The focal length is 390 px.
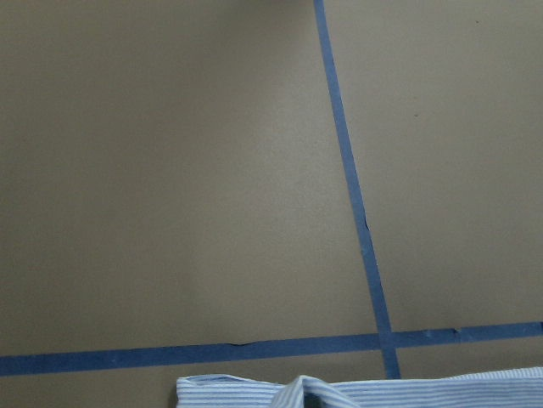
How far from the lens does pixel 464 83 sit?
0.38m

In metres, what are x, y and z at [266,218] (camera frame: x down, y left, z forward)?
(0.009, 0.004, 0.274)

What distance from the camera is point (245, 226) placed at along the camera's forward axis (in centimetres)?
26.8

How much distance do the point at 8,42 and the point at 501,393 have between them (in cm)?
41.7

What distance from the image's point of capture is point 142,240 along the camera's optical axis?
0.819 feet

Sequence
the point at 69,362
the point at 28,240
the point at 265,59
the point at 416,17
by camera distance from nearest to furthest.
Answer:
the point at 69,362
the point at 28,240
the point at 265,59
the point at 416,17

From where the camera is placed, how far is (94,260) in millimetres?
239

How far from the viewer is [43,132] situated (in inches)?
10.57

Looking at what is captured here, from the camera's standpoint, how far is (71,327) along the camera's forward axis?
0.726ft

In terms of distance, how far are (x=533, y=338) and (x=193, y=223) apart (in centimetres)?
25.0

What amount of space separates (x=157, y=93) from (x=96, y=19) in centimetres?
8.8

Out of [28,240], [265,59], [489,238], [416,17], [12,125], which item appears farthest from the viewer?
[416,17]

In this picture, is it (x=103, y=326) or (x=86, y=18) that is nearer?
(x=103, y=326)

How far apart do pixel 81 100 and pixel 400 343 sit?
277 mm

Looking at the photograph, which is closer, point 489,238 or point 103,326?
point 103,326

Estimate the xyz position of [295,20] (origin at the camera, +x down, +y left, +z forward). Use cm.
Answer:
(-17.2, -2.2, 36.7)

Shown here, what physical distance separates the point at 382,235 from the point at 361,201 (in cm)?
3.0

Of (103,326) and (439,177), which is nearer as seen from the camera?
(103,326)

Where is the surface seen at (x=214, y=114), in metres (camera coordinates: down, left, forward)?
(-0.071, 0.044, 0.303)

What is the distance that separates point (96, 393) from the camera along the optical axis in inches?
8.29

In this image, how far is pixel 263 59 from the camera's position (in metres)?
0.34

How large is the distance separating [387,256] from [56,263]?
8.45 inches

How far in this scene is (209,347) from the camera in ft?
0.76
